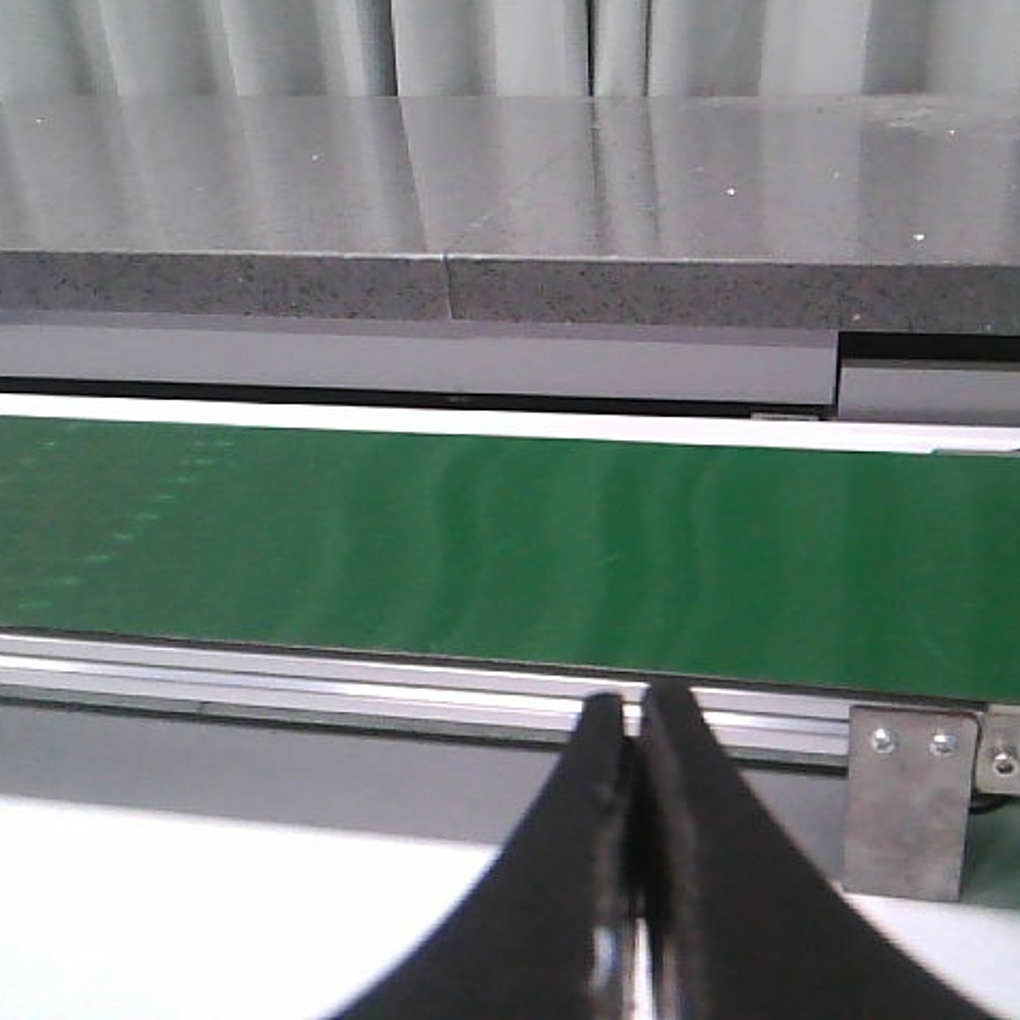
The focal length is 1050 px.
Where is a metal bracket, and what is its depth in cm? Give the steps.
Position in the image: (914, 758)
Edges: (847, 799), (967, 806)
Size in pixels = √((967 − 847)² + (806 − 799)²) = 120 px
Real size ≈ 3.3 cm
Depth = focal length × real size / size in pixels = 1050 × 3.3 / 120 = 28.9 cm
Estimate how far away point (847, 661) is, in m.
0.305
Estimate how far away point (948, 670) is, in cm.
30.0
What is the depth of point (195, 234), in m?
0.647
